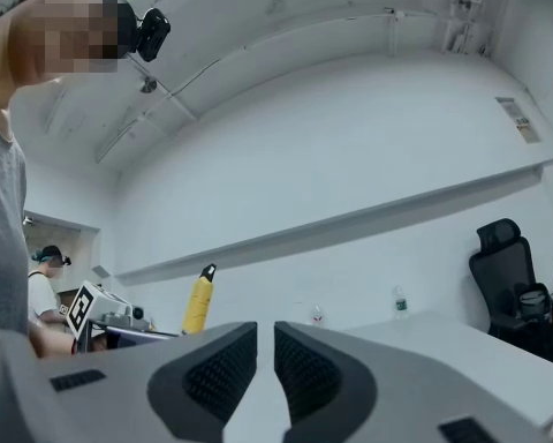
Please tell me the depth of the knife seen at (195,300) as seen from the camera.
158 mm.
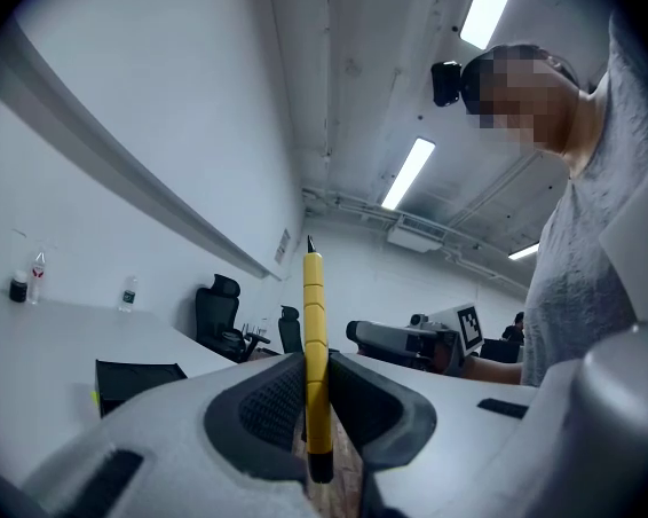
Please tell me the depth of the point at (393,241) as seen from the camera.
3441 mm.
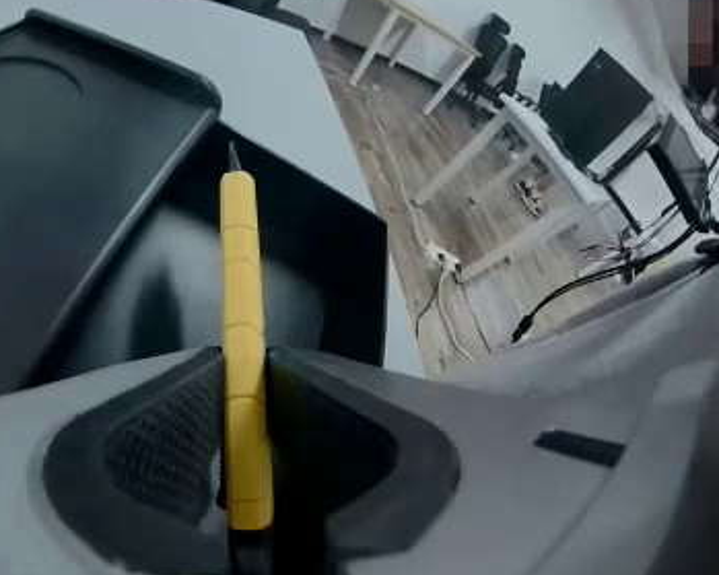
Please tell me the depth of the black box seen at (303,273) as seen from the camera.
211 mm.
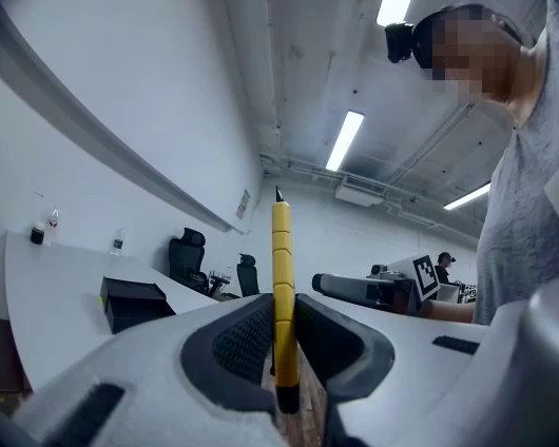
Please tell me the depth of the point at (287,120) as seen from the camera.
2377 mm.
